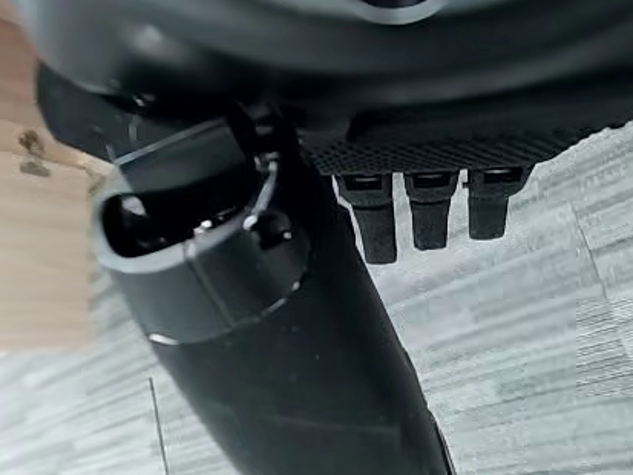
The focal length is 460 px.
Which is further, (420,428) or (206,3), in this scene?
(420,428)

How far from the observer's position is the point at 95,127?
0.067m

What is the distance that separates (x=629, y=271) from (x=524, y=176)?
1.747 feet

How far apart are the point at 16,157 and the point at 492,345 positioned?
1.034 metres

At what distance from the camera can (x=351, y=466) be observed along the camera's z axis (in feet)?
0.258

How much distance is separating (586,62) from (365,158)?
35 millimetres

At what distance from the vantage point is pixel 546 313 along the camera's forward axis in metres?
0.575

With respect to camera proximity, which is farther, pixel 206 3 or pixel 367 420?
pixel 367 420

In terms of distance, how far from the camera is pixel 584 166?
568 mm

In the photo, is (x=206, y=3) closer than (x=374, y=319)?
Yes

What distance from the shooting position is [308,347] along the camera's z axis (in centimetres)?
7.1

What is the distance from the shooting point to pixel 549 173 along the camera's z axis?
0.595m

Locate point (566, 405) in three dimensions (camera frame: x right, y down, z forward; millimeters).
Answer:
(321, 215, 549)

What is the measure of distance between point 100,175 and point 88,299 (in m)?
0.298

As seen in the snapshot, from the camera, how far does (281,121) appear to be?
2.64 inches

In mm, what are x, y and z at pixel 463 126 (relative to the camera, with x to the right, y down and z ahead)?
(21, -16, 65)

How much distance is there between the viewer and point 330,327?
7.2cm

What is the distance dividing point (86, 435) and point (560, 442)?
4.389ft

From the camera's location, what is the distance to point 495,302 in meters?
0.618

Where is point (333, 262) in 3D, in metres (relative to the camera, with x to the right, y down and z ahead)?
(0.003, 0.004, 0.073)

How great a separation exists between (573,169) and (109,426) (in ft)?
4.303
